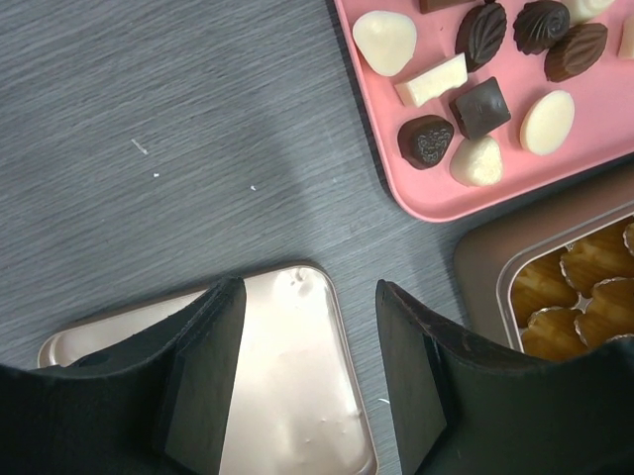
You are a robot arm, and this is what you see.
> How far is the fingertip position from the pink tray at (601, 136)?
around 23.2cm
> How far is the fingertip position from the chocolate at (542, 24)?
around 20.2cm
